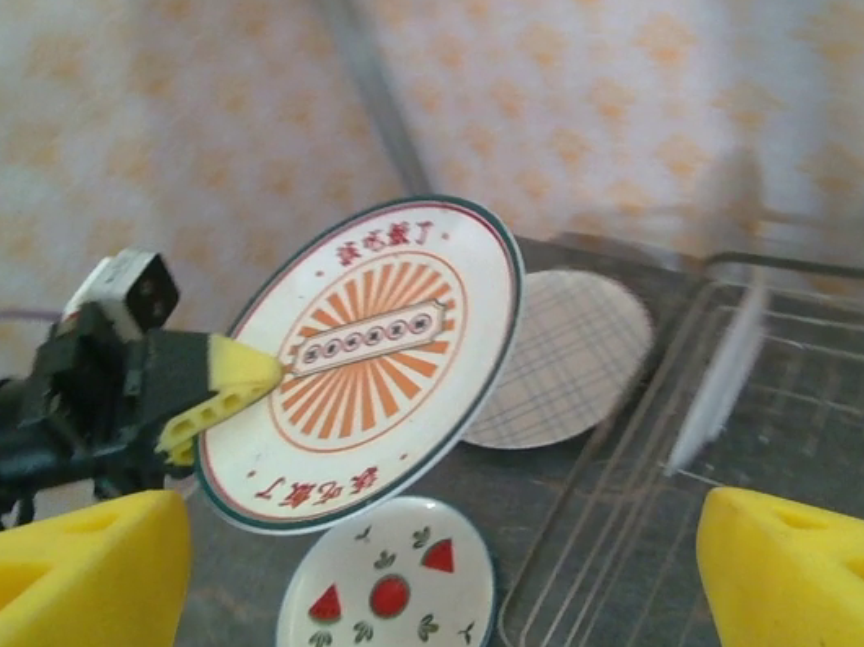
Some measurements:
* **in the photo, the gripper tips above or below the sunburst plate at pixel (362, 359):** below
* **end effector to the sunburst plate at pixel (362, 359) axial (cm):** 18.6
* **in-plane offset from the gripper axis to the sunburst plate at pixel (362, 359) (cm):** left by 3.8, down by 9.3
